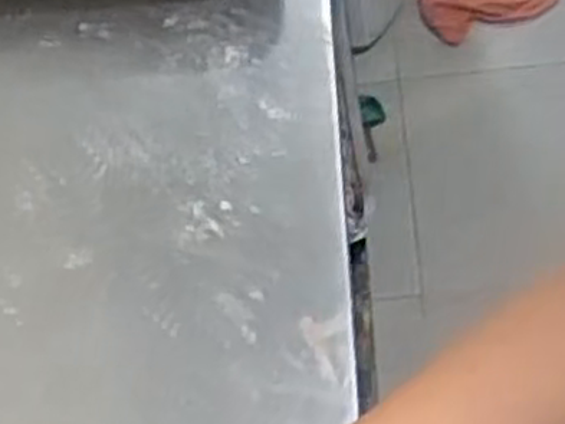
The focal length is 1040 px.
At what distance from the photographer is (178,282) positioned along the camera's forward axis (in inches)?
26.76

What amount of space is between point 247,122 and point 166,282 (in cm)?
13.2

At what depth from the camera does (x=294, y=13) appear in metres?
0.780

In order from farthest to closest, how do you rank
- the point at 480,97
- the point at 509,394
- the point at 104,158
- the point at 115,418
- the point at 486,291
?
the point at 480,97
the point at 486,291
the point at 104,158
the point at 115,418
the point at 509,394

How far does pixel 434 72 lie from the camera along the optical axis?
5.617 feet

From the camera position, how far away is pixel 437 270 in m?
1.560

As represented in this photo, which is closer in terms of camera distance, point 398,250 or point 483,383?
point 483,383

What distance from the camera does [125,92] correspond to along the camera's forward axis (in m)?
0.773

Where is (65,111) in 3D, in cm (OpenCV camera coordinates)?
(-15.5, -7.3, 76.8)

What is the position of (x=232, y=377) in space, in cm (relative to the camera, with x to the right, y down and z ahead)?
(-3.0, 10.1, 64.1)

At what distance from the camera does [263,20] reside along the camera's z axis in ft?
2.555

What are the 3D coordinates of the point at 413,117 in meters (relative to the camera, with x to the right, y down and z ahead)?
(0.214, -0.155, 1.681)

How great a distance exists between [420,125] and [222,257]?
3.405ft

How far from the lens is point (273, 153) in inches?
28.48

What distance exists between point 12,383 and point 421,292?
37.95 inches

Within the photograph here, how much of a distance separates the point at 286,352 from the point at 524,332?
0.260 metres

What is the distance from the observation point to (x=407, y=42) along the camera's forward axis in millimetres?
1735

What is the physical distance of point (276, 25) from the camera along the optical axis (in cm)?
77.7

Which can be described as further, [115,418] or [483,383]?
[115,418]

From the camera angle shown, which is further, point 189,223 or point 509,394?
point 189,223

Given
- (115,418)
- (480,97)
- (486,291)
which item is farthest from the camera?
(480,97)

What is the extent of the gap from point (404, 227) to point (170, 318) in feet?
3.150

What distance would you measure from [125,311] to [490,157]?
1075 mm
